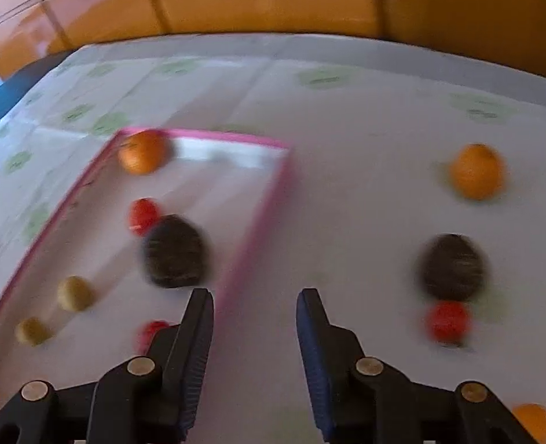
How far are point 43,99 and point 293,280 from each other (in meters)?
0.594

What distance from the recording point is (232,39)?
0.452 metres

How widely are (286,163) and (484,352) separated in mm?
188

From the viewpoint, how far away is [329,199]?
10.44 inches

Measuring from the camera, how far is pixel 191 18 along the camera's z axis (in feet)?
1.646

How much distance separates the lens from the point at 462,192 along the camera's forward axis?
239 millimetres

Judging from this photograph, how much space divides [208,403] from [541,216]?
26.8 centimetres

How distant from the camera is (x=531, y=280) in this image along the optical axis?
0.634ft

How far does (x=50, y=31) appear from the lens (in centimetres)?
67.8

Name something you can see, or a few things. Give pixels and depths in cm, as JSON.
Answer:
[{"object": "dark fruit", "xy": [454, 267], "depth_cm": 19.3}, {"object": "tomato", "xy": [450, 322], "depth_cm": 17.8}, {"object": "cloth", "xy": [349, 205], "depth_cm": 25.9}, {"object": "tray", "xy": [256, 217], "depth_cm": 22.6}]

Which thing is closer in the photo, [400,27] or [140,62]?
[400,27]

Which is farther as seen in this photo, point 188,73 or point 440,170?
point 188,73

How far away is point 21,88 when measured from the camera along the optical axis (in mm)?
639

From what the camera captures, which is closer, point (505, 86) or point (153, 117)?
point (505, 86)

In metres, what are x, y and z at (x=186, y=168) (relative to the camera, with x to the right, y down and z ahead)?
(-0.077, -0.048, 0.310)

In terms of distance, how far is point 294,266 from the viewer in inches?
9.42

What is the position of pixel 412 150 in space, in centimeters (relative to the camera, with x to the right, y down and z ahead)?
(11.6, -5.8, 27.5)

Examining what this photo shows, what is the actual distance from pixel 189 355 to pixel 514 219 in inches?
9.62
